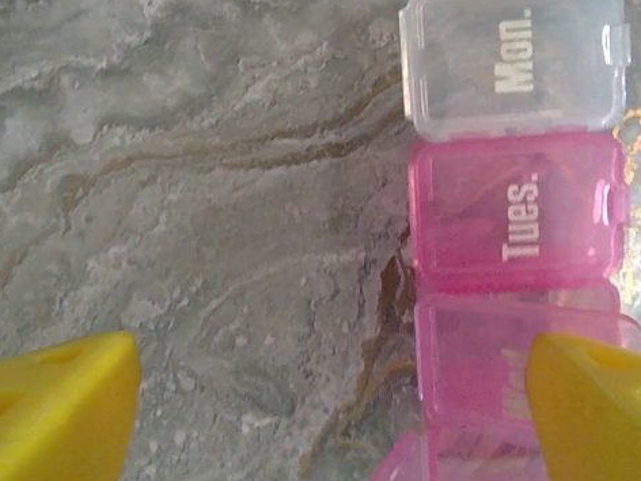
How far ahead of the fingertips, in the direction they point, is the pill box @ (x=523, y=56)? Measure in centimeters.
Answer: The approach depth from the fingertips to the pill box @ (x=523, y=56) is about 2.7 centimeters.
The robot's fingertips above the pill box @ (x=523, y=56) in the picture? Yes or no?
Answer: No.
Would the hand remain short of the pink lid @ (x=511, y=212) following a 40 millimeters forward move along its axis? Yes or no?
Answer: no
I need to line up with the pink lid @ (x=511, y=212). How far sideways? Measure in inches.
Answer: The TCP must translate sideways to align with the pink lid @ (x=511, y=212), by 1.3 inches to the right.
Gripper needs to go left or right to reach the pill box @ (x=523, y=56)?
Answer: The side of the gripper that the pill box @ (x=523, y=56) is on is the right.
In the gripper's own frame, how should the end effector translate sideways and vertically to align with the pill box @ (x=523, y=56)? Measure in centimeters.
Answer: To line the gripper up with the pill box @ (x=523, y=56) in its own frame, it should move 3.4 centimeters to the right and 4.7 centimeters up.
